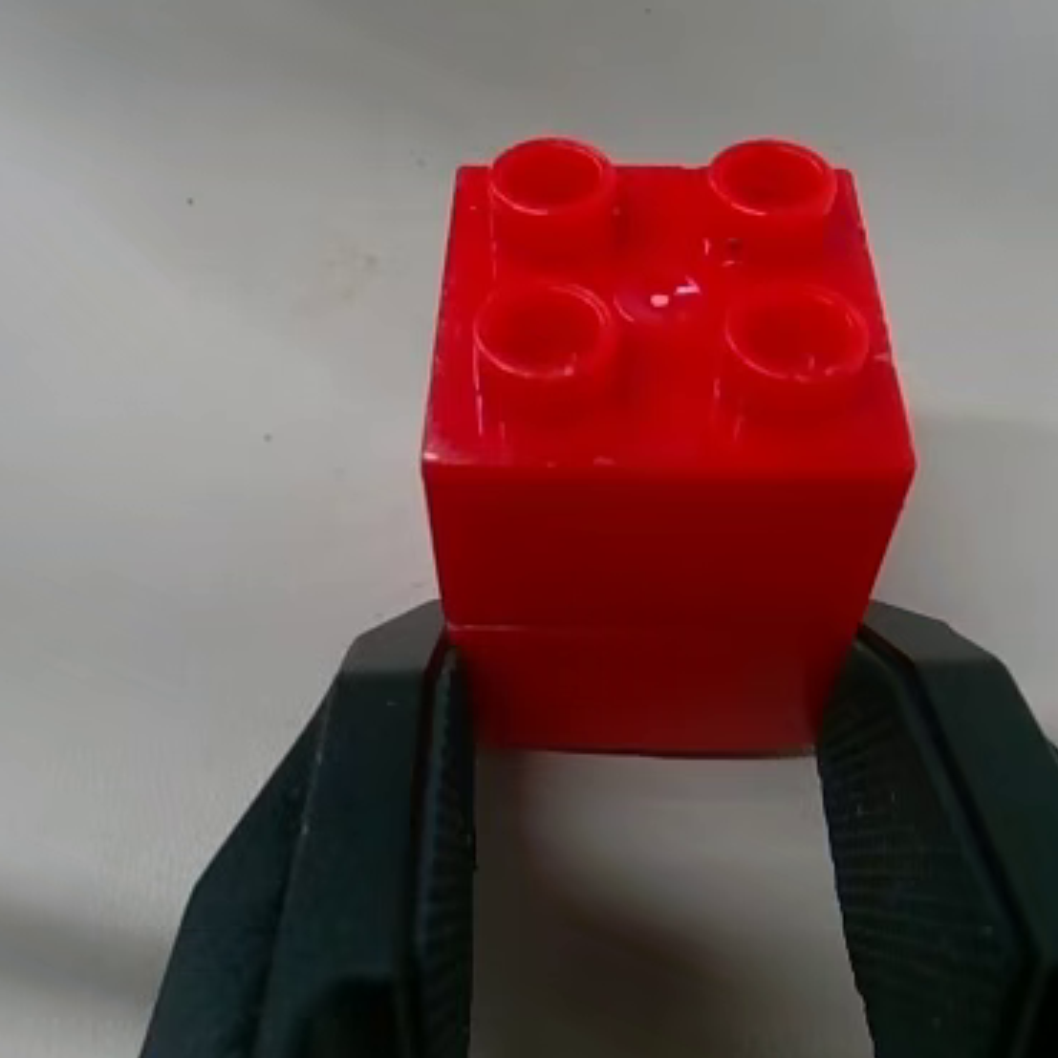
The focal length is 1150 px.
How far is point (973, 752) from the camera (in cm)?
7.0
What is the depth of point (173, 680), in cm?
10.1
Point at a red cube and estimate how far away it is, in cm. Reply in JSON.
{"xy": [666, 457], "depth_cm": 7.1}
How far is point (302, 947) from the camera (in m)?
0.061
